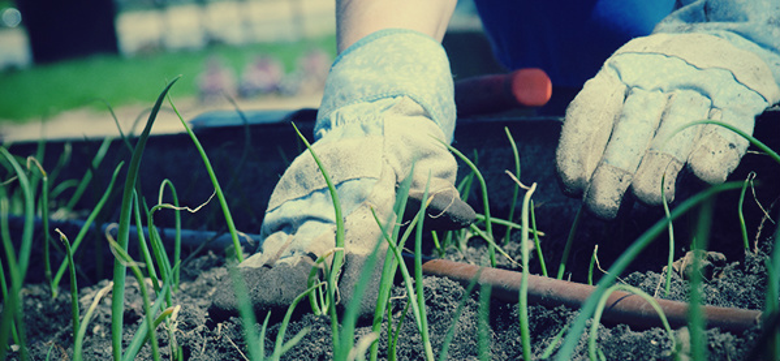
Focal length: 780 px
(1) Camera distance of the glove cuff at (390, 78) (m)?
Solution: Approximately 0.630m.
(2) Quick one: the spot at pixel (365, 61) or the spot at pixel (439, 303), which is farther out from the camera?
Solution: The spot at pixel (365, 61).
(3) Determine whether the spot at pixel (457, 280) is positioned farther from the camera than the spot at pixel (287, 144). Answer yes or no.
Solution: no
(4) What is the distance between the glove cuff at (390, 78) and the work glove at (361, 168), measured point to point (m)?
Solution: 0.103m
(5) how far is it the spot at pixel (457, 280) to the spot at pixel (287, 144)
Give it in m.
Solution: Around 0.372m, point to point.
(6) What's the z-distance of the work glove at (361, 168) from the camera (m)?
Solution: Maybe 0.560m.
